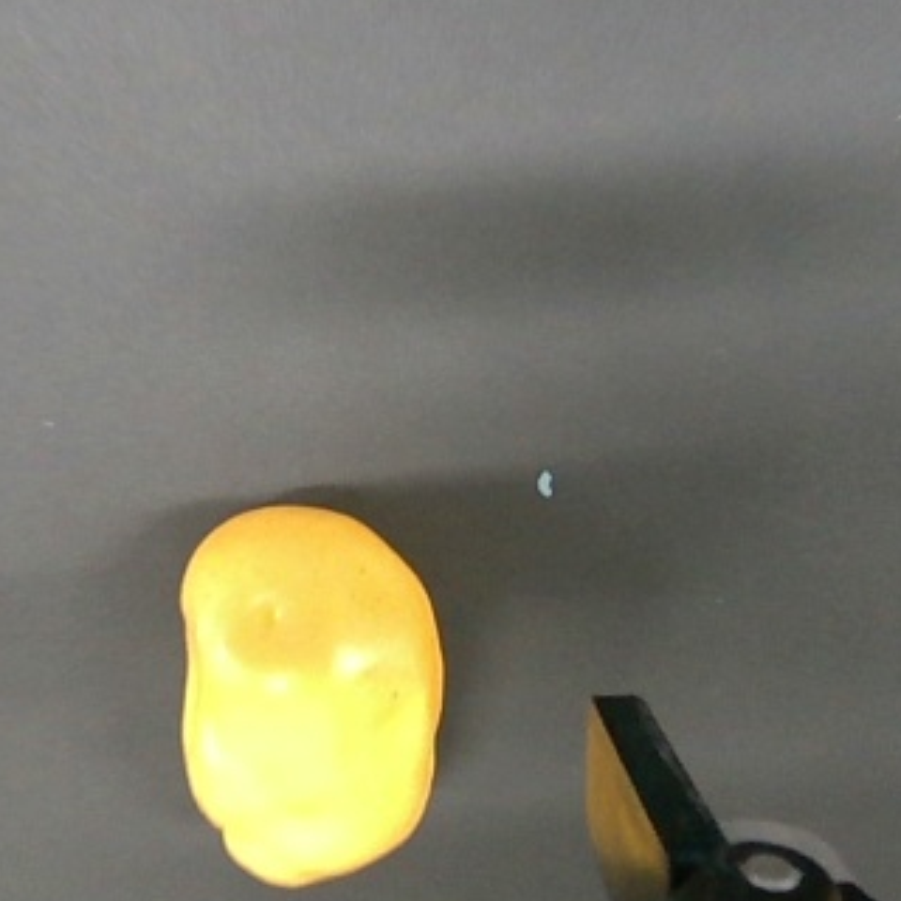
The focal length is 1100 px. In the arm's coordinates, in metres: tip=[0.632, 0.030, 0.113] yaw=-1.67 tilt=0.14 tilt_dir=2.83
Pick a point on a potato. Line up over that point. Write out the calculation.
Potato: pixel (308, 691)
Where the gripper would land: (305, 557)
Offset right in the picture ≈ 0.000 m
Offset up in the picture ≈ -0.025 m
Picture right, in the arm's axes = (cos(yaw), sin(yaw)) = (cos(-1.67), sin(-1.67)) = (-0.099, -0.995)
Picture up, in the arm's axes = (-sin(yaw), cos(yaw)) = (0.995, -0.099)
Move = offset right × picture right + offset up × picture up = 0.000 × (-0.099, -0.995) + (-0.025) × (0.995, -0.099) = (-0.025, 0.002) m
Target = tip + move = (0.632, 0.030) + (-0.025, 0.002) = (0.607, 0.032) m
Distance to move = √((-0.025)² + 0.002²) = 0.025 m
Already lined up (within 0.02 m)? 0.025 ≥ 0.02, so no
